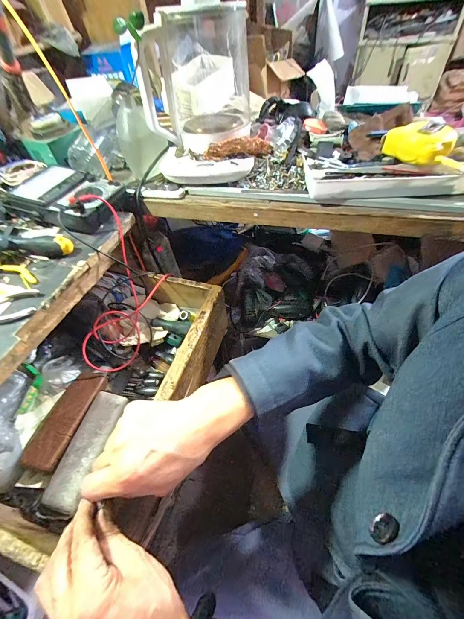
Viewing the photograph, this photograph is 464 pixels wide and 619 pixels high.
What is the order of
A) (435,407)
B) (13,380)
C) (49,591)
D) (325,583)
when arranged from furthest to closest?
(13,380) → (325,583) → (49,591) → (435,407)

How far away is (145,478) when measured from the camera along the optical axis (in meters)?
0.244

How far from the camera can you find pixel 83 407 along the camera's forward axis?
0.421 m

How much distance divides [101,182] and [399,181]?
47.9cm

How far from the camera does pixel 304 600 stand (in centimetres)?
36.4

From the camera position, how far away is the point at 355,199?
0.412 meters

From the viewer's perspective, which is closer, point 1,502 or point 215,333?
point 1,502

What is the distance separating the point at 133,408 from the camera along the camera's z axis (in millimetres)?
290

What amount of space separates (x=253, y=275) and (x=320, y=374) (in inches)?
19.51

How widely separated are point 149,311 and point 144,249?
13.8 cm

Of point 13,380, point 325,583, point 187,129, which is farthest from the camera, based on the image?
point 187,129

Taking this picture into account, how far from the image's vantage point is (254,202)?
0.455 m

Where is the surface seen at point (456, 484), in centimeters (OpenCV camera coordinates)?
(14.0, 10.9, 17.2)

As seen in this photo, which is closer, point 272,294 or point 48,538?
point 48,538

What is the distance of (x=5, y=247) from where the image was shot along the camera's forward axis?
40.5 centimetres

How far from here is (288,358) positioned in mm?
332

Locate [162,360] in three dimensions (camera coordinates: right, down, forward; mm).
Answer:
(-126, 92, 499)

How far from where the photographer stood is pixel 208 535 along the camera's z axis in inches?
19.38

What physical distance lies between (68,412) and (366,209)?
54.3cm

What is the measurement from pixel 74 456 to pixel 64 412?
7.6cm

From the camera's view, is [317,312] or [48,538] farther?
[317,312]

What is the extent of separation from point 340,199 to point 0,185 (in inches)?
25.29

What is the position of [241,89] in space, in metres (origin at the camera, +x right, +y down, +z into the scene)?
(0.018, -0.437, 0.547)
